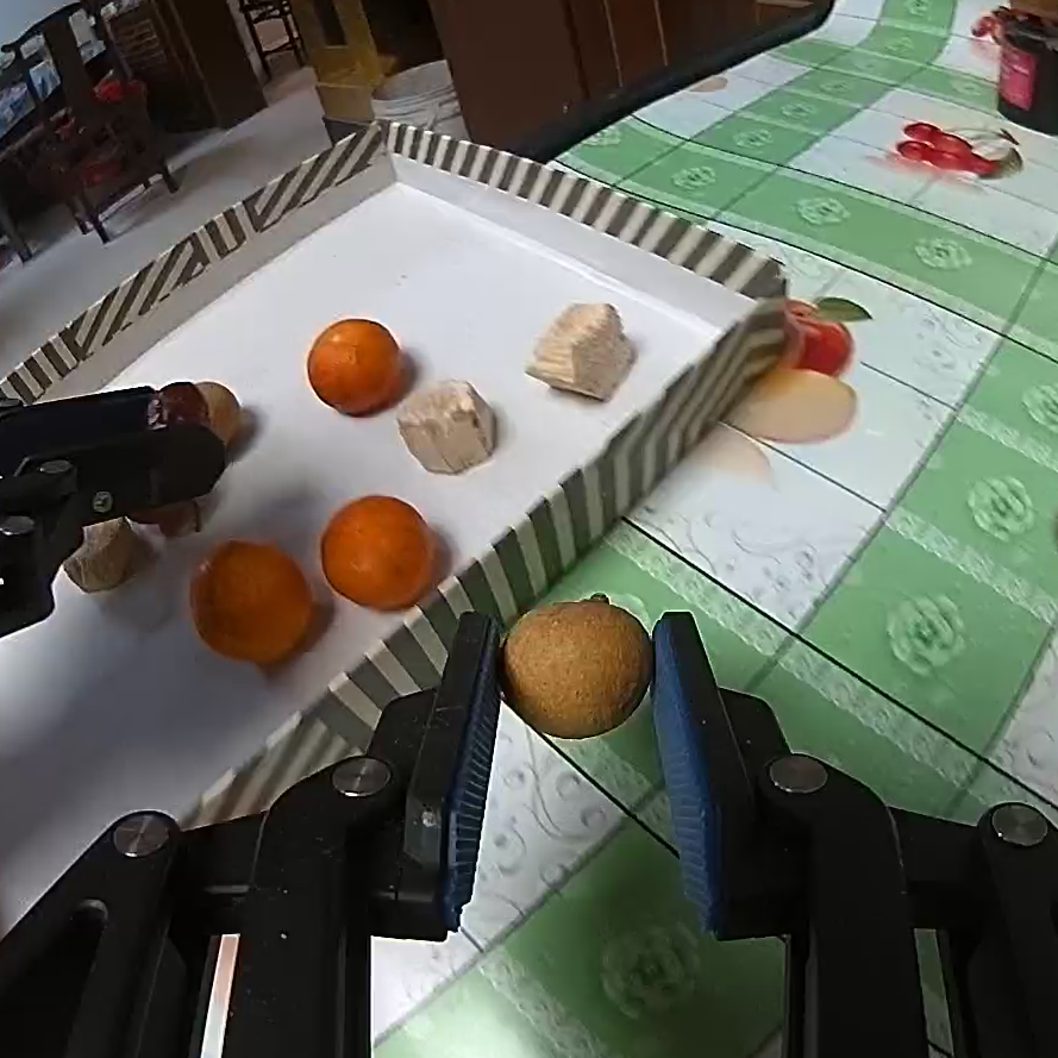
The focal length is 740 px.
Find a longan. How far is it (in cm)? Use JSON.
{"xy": [575, 667], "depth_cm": 10.8}
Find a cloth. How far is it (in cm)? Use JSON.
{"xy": [913, 508], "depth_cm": 18.9}
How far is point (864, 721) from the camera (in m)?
0.153
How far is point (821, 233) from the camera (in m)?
0.282
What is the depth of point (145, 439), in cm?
15.7
